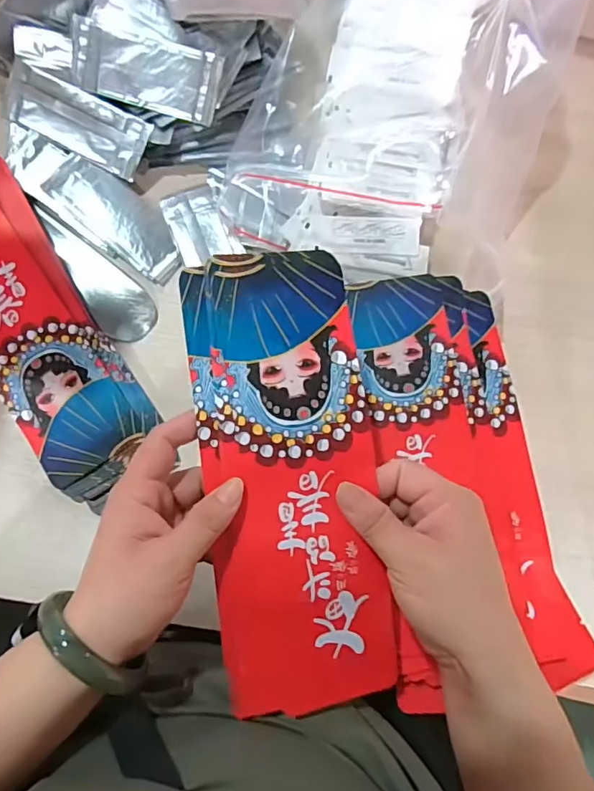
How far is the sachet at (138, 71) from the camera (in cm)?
41.7
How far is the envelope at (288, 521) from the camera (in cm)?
30.7
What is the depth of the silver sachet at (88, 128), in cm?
42.4
